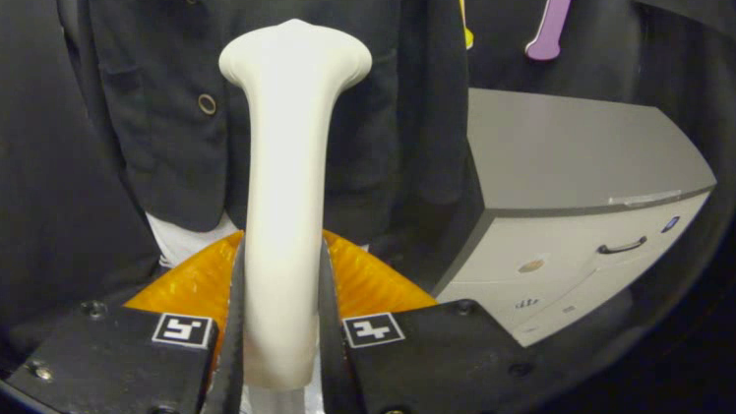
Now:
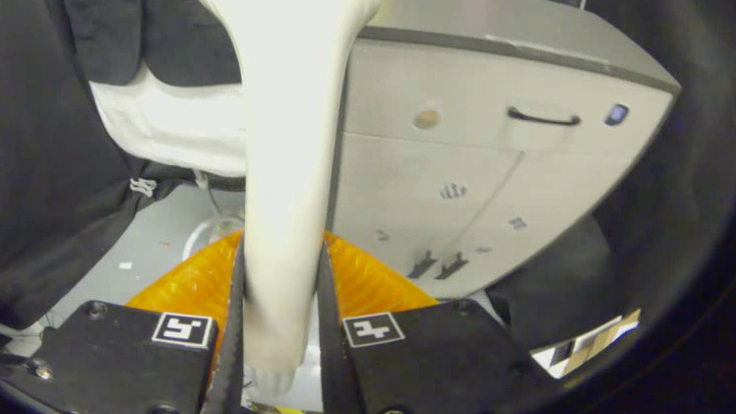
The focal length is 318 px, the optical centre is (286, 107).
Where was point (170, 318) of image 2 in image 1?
on the gripper
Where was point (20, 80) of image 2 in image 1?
[44, 154]
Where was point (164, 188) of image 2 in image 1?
hidden
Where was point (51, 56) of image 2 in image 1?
[80, 130]
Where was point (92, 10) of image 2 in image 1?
[151, 139]
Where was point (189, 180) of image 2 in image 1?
hidden
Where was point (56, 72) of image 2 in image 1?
[85, 148]
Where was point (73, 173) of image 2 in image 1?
[100, 250]
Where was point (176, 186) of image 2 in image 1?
hidden
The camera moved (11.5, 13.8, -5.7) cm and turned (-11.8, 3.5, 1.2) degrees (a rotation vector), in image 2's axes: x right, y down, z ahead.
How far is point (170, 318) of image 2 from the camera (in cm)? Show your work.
In image 1: it moves with the camera, so can't triangulate
Depth ≈ 6.3 cm
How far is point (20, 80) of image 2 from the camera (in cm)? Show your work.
In image 1: (44, 154)
Lens distortion: too large to triangulate
Depth ≈ 80.3 cm
